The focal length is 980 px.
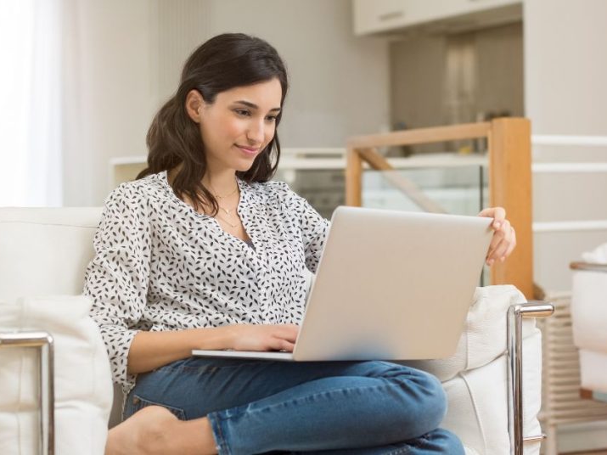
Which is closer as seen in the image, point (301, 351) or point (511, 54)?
point (301, 351)

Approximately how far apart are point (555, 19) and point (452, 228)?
148 inches

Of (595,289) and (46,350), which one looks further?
(595,289)

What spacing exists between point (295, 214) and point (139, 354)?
545mm

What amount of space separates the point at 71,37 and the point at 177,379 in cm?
354

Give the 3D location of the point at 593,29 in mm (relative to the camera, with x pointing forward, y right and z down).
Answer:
(4965, 1442, -986)

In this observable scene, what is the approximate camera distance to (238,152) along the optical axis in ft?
6.27

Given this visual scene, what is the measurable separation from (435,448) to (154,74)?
4.23 metres

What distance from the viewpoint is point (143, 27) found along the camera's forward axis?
551 centimetres

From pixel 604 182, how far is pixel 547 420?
6.32ft

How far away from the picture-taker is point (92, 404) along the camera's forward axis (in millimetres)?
1475

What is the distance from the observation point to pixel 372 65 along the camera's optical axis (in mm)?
6757

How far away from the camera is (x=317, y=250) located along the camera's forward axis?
214cm

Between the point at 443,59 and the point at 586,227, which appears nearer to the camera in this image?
the point at 586,227

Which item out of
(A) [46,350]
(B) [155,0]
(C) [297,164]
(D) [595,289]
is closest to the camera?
(A) [46,350]

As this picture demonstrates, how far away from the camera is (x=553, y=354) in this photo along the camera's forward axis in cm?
328

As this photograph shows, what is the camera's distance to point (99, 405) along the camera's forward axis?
4.88 ft

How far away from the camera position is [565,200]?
4950 mm

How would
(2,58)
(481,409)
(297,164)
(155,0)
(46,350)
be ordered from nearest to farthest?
(46,350), (481,409), (2,58), (297,164), (155,0)

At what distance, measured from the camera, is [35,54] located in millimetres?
4365

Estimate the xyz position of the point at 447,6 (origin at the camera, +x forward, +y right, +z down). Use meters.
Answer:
(5.80, 0.84, -1.29)

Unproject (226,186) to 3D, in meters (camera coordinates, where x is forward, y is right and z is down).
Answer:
(2.00, -0.16, -0.08)

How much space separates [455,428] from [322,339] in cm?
48
